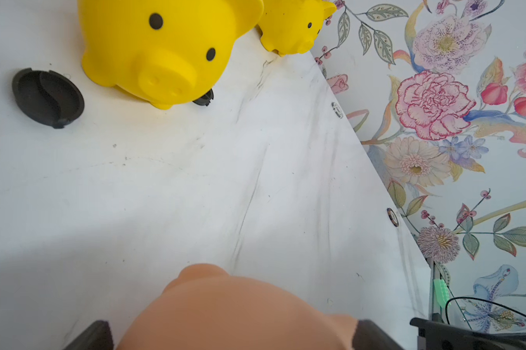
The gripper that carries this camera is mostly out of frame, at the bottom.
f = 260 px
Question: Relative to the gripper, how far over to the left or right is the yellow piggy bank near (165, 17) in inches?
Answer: 1.4in to the left to line up with the yellow piggy bank near (165, 17).

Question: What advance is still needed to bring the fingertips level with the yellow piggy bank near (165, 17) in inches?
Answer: Still 4.0in.

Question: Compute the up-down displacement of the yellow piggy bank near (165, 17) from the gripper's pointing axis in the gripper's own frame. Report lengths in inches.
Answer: Looks like 4.0in up.

